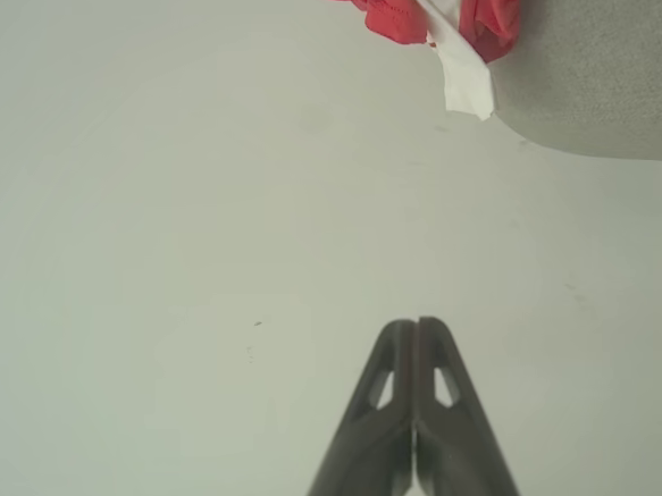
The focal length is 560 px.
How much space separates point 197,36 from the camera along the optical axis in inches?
23.59

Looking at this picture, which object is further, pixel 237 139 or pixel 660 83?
pixel 237 139

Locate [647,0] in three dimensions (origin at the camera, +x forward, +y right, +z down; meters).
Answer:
(0.189, 0.111, -0.088)

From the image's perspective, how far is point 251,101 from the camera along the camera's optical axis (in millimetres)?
606

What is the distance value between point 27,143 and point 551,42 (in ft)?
1.720

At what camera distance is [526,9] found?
280 millimetres

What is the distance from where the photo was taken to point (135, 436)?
2.139 ft

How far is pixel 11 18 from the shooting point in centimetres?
59.6

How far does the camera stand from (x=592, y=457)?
25.46 inches

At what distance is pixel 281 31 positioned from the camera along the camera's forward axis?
597 mm

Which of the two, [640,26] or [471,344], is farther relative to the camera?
[471,344]

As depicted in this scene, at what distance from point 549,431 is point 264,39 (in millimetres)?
550

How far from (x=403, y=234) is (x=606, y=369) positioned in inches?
12.14

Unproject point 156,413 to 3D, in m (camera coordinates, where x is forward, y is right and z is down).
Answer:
(0.648, -0.194, 0.188)

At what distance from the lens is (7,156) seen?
0.613 metres

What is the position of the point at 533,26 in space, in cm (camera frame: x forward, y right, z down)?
(27.8, 10.1, -11.1)

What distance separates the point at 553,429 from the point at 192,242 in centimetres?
48.0

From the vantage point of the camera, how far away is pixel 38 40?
599 mm

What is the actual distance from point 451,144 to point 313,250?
0.188 meters

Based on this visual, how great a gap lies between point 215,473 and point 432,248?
1.204 ft

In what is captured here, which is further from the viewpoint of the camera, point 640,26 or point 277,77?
point 277,77
